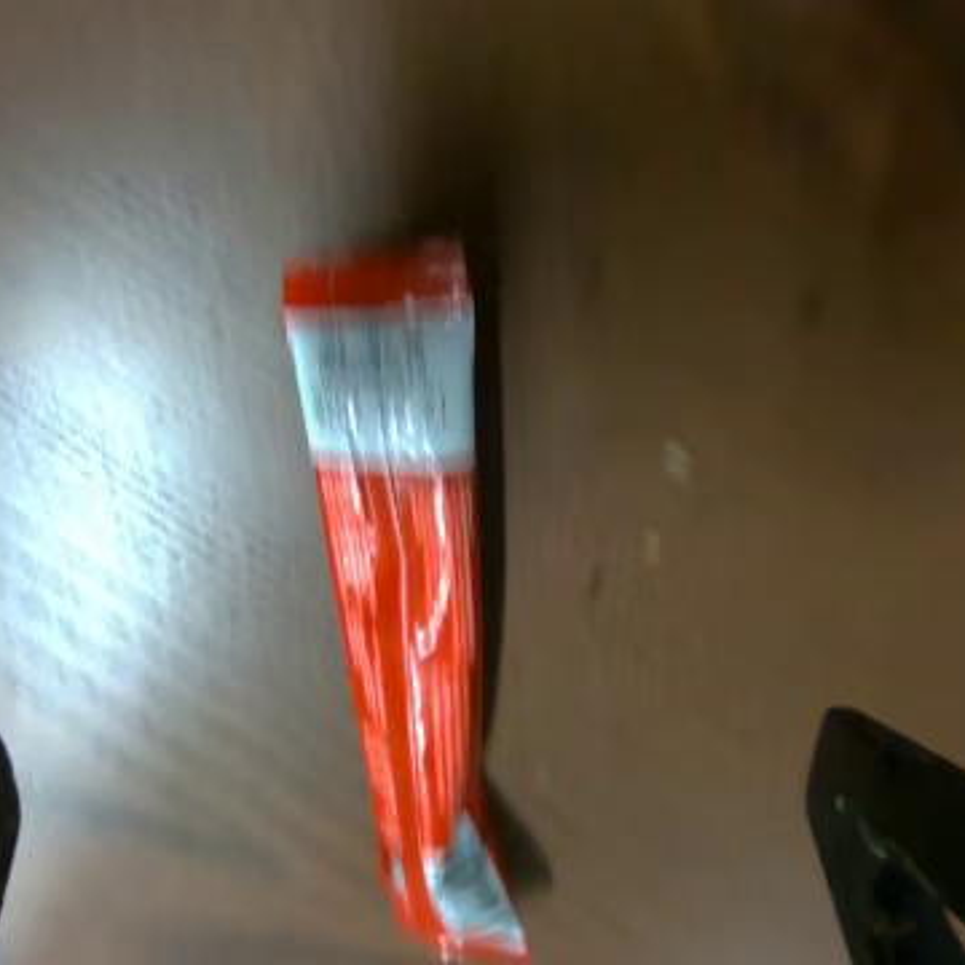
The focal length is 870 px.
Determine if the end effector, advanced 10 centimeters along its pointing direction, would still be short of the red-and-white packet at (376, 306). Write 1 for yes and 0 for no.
0
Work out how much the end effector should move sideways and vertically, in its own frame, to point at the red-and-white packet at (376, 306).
0.3 centimeters to the left and 4.0 centimeters up
